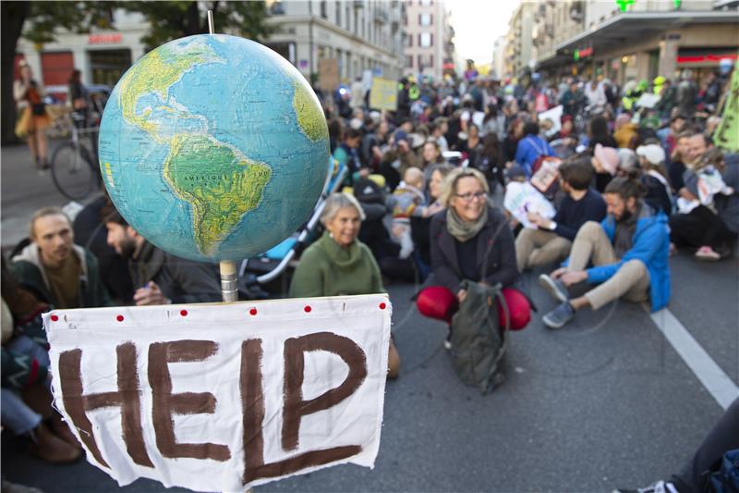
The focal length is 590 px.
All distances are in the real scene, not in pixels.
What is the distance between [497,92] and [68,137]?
20120mm

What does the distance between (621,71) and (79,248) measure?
35539 mm

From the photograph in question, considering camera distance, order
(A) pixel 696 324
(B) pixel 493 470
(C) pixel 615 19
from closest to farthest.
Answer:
(B) pixel 493 470 < (A) pixel 696 324 < (C) pixel 615 19

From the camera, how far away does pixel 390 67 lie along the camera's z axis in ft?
223

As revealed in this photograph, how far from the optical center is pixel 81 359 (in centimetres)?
148

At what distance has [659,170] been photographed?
282 inches

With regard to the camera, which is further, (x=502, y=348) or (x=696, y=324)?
(x=696, y=324)

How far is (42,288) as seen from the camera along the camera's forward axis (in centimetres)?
362

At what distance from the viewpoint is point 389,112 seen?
17.1m

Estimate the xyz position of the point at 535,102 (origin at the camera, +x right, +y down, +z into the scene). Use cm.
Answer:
(510, -443, 1806)

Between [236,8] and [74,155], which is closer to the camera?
[74,155]

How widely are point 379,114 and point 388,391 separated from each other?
517 inches

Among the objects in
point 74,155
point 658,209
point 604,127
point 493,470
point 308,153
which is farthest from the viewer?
point 74,155

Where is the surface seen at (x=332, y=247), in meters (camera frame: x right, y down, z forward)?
(-0.25, 0.01, 3.86)

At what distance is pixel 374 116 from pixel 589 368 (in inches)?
464

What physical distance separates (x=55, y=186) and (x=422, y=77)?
1531 inches

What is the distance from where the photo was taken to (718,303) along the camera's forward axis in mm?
5258

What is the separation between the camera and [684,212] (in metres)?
6.88

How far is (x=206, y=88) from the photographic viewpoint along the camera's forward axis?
1.24 m

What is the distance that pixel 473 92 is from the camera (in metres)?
21.0

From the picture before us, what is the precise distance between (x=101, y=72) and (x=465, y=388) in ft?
123

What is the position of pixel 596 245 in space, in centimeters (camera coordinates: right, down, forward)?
(205, -1, 530)

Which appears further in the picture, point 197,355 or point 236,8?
point 236,8
